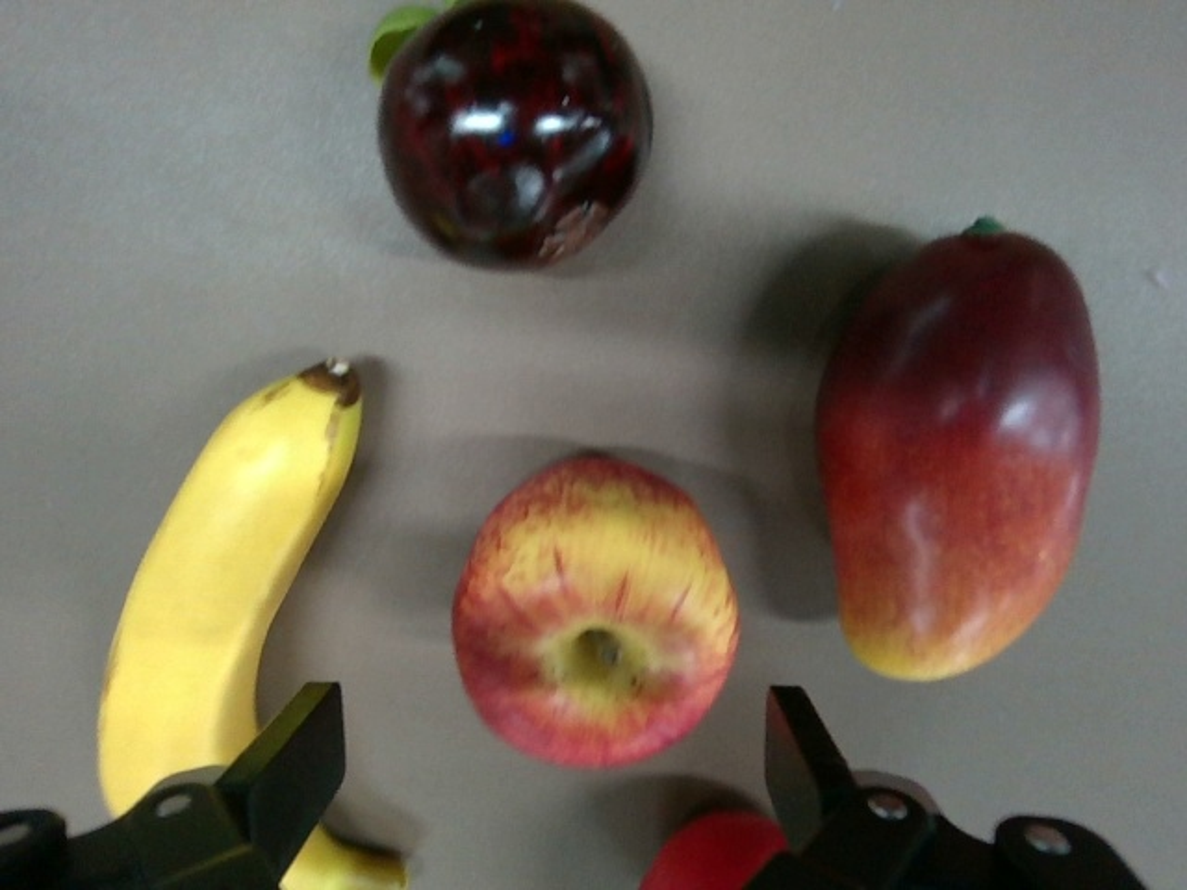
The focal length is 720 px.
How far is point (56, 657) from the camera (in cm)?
23.2
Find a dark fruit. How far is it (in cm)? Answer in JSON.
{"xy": [512, 102], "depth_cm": 14.2}
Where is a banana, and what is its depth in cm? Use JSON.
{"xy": [253, 501], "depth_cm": 18.3}
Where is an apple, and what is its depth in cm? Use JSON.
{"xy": [596, 603], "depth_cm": 16.1}
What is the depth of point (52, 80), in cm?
18.4
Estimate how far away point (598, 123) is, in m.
0.149
